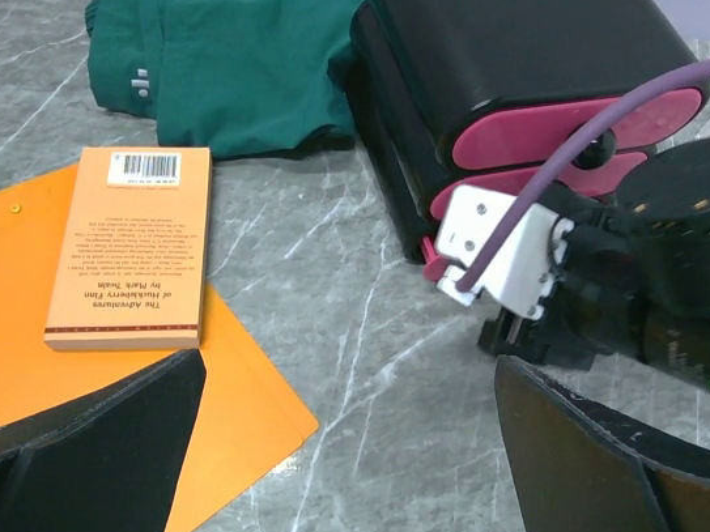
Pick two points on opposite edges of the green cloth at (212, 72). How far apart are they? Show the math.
Actual size ≈ 22.8 cm
Opposite edges: (89, 72), (345, 72)
Size in pixels = 345 - 89 = 256 px
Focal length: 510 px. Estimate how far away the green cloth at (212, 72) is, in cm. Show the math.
Distance = focal length · actual size / size in pixels = 510 · 22.8 / 256 = 45.4 cm
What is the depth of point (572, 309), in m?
0.295
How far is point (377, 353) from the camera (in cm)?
40.8
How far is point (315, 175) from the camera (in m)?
0.476
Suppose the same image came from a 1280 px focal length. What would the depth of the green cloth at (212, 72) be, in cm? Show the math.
Distance = focal length · actual size / size in pixels = 1280 · 22.8 / 256 = 114.0 cm
